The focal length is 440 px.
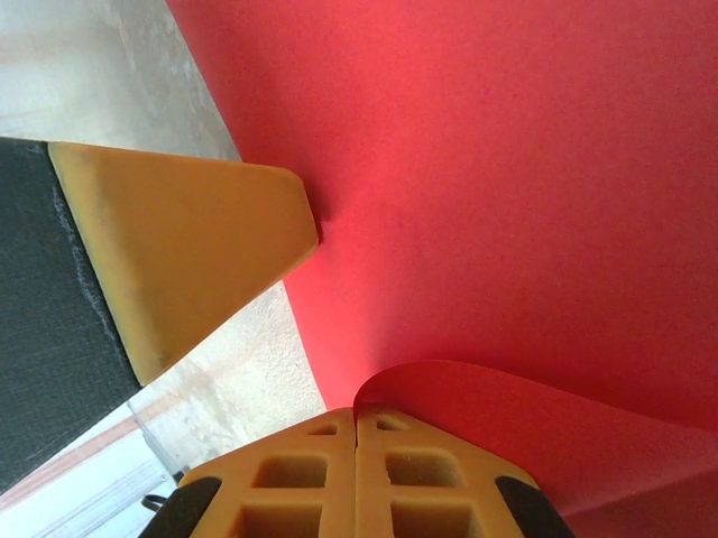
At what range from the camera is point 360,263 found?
0.277ft

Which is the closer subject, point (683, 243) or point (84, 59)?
point (683, 243)

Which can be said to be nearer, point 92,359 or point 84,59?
point 92,359

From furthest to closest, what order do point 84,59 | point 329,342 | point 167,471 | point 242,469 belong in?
point 167,471 > point 84,59 > point 329,342 > point 242,469

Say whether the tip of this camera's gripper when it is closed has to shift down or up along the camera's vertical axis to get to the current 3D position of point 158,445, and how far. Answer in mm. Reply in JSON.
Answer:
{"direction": "down", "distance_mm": 195}

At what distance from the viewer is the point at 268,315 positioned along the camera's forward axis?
12.8 centimetres

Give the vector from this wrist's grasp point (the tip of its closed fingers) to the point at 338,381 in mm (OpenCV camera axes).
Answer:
(-5, -5, 18)

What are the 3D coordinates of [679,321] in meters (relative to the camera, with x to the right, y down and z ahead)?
(0.035, 0.006, 0.048)

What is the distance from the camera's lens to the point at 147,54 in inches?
4.56

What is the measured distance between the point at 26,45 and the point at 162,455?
1.747 ft

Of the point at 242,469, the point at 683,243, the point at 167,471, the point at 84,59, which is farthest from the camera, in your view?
the point at 167,471

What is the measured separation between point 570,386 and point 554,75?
41mm

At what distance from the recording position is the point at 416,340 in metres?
0.081

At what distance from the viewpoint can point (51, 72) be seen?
0.637 feet

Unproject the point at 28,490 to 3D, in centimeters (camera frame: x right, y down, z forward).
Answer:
(-43.8, 30.0, 58.7)

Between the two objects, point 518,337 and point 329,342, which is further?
point 329,342

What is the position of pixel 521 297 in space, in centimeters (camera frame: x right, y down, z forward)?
(2.3, 0.4, 6.2)

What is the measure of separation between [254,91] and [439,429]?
0.073 metres

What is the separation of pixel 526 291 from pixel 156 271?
5.1cm

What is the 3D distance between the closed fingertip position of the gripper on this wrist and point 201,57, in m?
0.087

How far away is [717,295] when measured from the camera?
44 mm

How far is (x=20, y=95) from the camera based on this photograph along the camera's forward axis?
27.0 cm

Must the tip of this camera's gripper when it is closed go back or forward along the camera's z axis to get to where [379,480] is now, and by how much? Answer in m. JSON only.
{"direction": "back", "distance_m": 0.031}

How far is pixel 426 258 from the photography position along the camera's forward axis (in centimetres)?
7.1

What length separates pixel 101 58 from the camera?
142 mm

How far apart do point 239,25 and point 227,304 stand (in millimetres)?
52

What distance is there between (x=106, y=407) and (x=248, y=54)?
6.5cm
